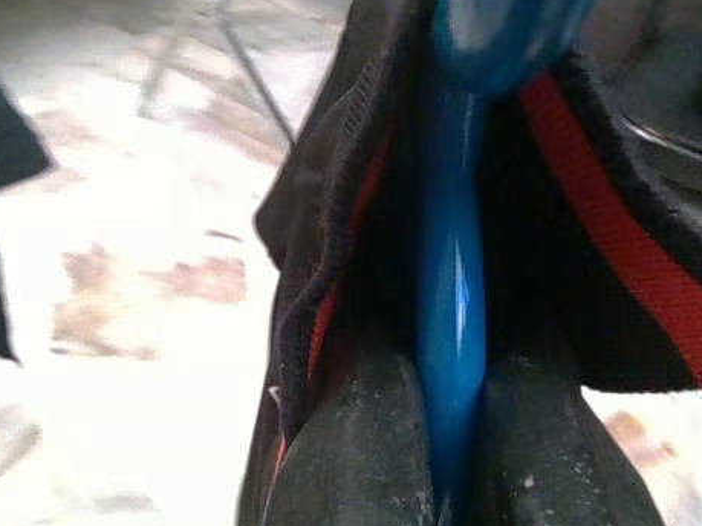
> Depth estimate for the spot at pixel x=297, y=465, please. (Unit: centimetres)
It's roughly 6.0 centimetres from the lens.
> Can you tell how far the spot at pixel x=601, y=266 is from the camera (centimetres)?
Roughly 7.3 centimetres from the viewpoint.
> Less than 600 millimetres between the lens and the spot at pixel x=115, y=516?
no
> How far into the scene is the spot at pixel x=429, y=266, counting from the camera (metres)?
The depth is 0.074 metres.
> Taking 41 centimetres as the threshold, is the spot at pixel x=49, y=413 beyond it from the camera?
yes
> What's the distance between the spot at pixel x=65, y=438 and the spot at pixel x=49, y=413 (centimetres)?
approx 4.8 centimetres
